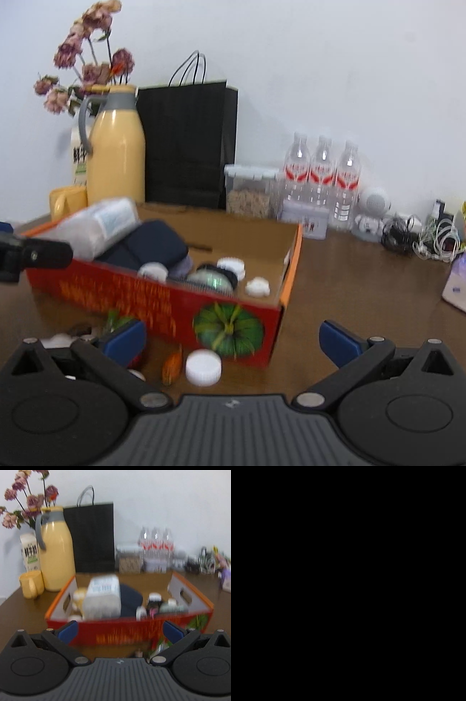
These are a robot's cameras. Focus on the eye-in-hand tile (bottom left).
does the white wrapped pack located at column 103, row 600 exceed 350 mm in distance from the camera no
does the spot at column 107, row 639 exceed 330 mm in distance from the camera no
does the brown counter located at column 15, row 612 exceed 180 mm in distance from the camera yes
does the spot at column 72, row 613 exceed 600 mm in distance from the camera no
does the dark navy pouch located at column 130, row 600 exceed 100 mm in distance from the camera yes
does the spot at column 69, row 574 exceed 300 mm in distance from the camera yes
